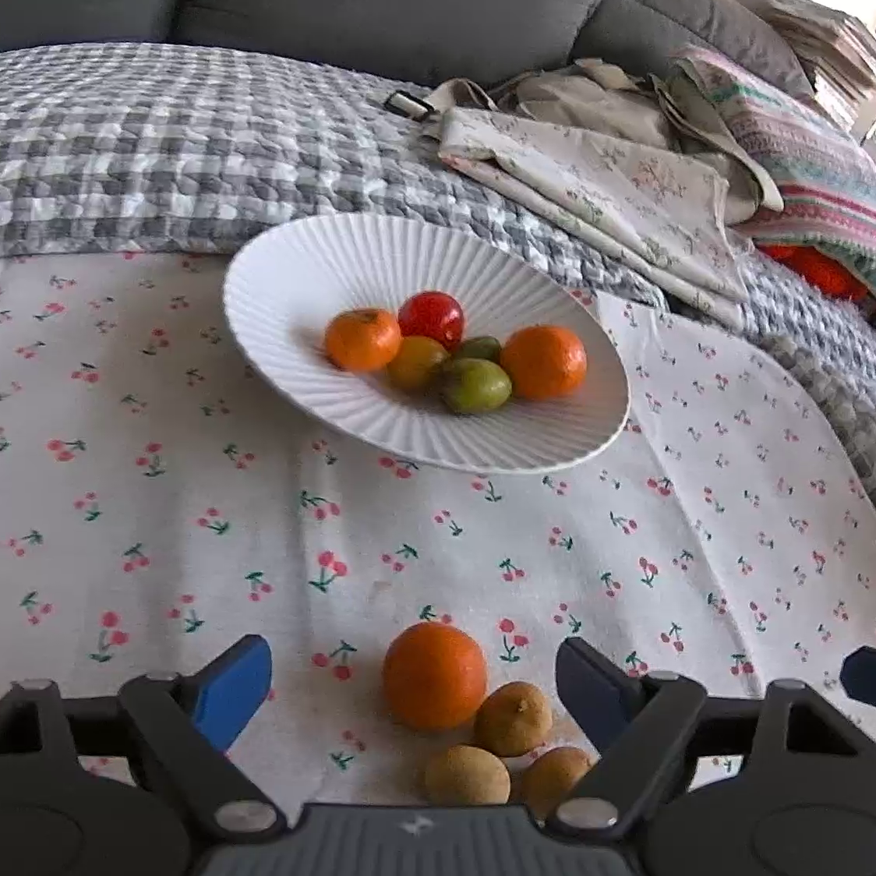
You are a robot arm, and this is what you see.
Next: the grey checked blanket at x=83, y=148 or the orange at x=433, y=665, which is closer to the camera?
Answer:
Closer: the orange
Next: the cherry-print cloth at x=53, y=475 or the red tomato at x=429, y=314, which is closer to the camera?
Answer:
Closer: the cherry-print cloth
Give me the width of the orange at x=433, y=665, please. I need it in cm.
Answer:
3.4 cm, roughly.
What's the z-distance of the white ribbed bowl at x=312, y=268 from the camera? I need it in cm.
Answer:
It's 29.8 cm away.
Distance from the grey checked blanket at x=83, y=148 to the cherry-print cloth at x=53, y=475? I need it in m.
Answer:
Somewhere around 0.239 m.
